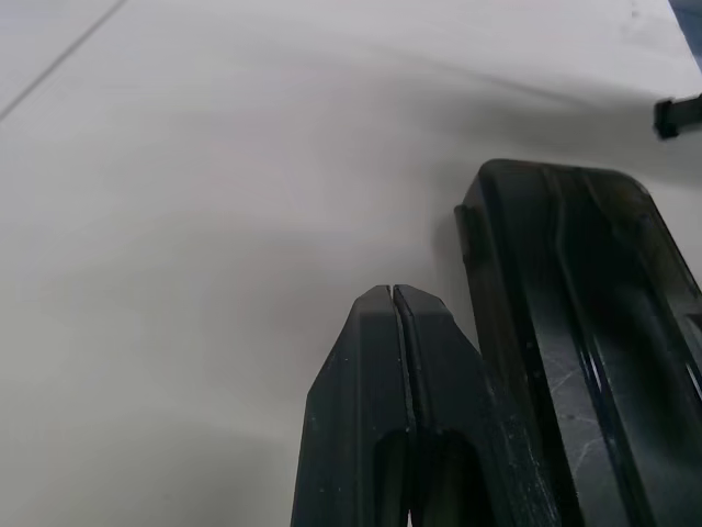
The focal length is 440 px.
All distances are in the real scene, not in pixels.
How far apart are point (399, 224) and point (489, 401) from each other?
0.138 m

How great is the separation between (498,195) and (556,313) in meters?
0.054

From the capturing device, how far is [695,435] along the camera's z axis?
12.7 cm

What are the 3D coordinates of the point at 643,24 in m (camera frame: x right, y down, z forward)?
(0.234, -0.193, 0.342)

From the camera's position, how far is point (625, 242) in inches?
6.70

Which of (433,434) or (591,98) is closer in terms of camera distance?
(433,434)

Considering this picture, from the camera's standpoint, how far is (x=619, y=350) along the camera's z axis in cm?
14.0

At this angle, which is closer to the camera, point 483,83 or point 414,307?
point 414,307

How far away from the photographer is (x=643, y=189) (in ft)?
0.628

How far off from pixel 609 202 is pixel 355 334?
0.523ft

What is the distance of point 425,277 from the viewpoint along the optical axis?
0.595 feet

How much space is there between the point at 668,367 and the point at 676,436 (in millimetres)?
23

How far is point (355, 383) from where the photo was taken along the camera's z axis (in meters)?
0.063

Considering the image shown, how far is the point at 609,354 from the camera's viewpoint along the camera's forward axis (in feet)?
0.456

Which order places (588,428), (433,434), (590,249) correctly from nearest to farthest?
(433,434) → (588,428) → (590,249)

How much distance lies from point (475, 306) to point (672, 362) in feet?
0.216

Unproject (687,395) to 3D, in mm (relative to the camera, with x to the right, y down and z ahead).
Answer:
(106, 41, 134)

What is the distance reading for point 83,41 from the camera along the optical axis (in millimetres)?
235

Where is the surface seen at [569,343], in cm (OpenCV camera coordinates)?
(7.1, 2.5, 13.9)

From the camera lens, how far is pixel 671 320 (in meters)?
0.151

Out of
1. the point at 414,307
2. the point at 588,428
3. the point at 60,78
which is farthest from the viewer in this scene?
the point at 60,78

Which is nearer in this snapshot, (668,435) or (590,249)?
(668,435)
